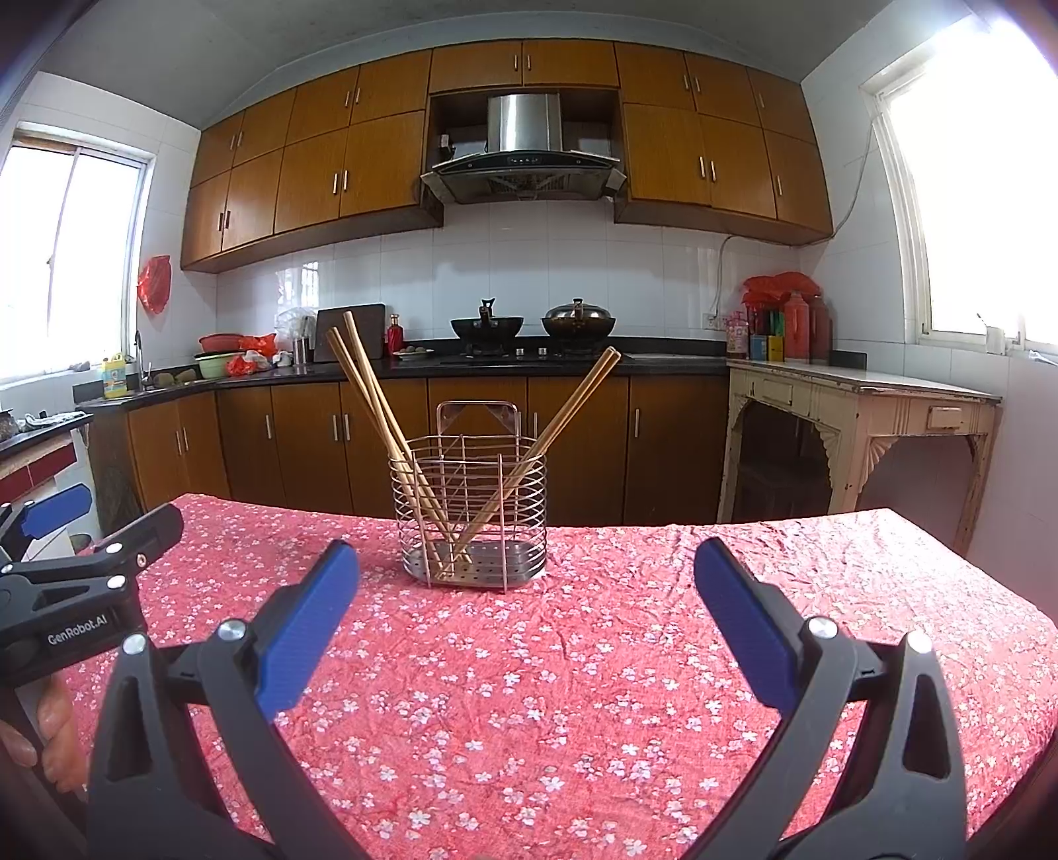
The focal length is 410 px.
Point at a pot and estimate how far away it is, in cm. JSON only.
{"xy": [578, 323], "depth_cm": 160.5}
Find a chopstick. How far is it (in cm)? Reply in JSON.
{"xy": [611, 356], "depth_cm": 34.3}
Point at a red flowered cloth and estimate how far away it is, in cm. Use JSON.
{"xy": [582, 712], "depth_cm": 22.1}
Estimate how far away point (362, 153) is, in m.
1.467
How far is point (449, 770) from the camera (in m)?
0.172
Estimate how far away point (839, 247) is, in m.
1.418
